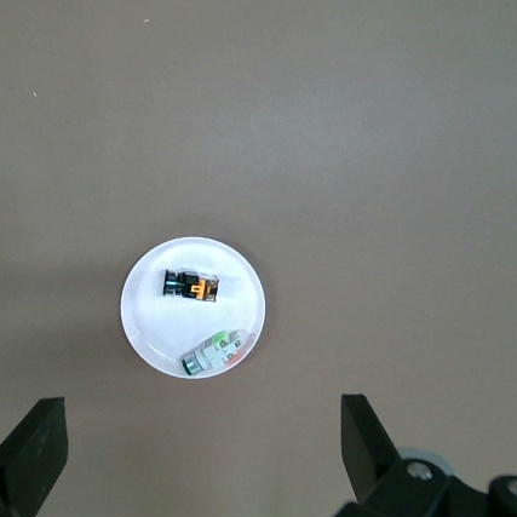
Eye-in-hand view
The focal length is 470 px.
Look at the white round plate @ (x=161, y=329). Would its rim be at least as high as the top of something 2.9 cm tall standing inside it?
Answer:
No
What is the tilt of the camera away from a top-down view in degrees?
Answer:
9 deg
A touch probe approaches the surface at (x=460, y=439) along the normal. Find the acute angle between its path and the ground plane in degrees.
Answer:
90 deg
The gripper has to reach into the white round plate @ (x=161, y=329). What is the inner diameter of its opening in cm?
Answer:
17.1 cm
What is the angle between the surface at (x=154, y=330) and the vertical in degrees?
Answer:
87 deg
